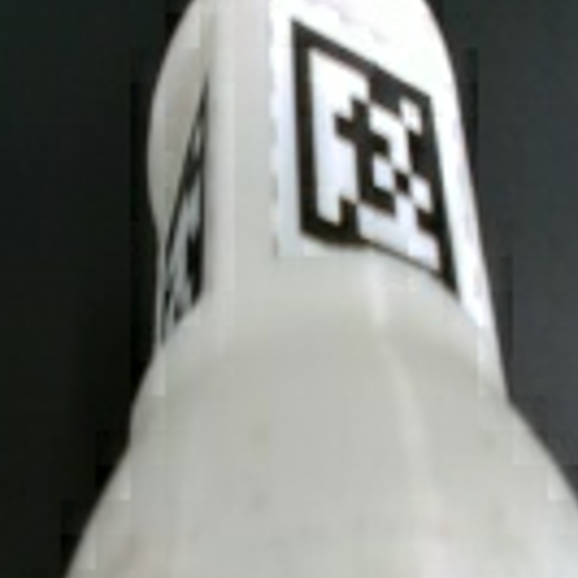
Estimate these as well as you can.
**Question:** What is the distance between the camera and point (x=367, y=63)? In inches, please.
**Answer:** 3.3 inches.

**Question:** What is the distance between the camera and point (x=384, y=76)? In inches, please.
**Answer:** 3.3 inches.

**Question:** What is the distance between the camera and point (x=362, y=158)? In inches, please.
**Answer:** 3.1 inches.

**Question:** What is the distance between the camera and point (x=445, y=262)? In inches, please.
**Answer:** 3.1 inches.

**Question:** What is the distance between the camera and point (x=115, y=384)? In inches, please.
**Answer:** 4.5 inches.

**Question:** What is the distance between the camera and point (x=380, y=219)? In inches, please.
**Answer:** 3.0 inches.

